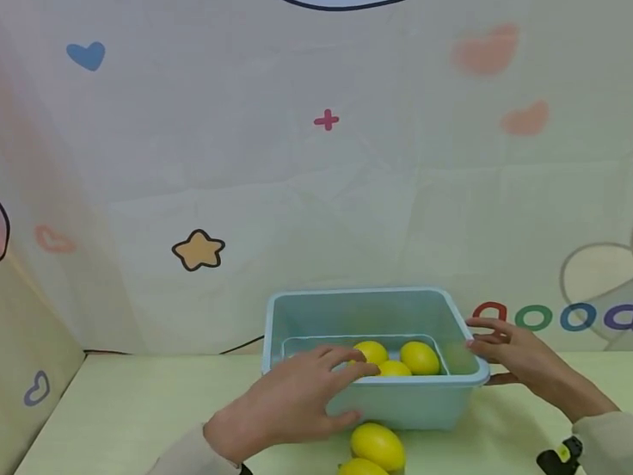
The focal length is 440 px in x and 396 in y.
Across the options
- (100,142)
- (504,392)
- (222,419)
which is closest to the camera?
(222,419)

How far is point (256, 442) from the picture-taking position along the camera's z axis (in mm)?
391

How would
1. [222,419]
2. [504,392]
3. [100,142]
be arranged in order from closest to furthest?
[222,419]
[100,142]
[504,392]

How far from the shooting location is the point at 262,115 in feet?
2.083

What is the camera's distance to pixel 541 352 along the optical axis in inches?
21.88

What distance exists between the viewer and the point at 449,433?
0.664 m

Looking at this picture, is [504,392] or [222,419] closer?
[222,419]

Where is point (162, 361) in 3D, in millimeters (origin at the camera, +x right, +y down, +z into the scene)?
(-289, 258, 794)

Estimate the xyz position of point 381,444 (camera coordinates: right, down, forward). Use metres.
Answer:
(0.082, 0.301, 0.594)

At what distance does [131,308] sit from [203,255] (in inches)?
7.10

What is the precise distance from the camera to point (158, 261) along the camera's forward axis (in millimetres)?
710

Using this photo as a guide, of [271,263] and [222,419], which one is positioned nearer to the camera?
[222,419]

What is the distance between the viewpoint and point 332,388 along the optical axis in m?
0.439

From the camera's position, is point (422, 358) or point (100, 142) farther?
point (422, 358)

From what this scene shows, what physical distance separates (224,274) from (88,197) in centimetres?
25.9

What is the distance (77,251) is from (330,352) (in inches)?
18.95

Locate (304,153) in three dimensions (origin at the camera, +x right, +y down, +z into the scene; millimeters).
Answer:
(-19, -140, 664)

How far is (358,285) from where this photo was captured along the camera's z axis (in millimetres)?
763

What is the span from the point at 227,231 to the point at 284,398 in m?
0.363

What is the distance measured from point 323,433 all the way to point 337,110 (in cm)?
45.8

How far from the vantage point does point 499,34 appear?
0.611 metres

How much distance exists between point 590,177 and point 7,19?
32.90 inches

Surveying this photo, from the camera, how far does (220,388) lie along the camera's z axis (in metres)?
0.742
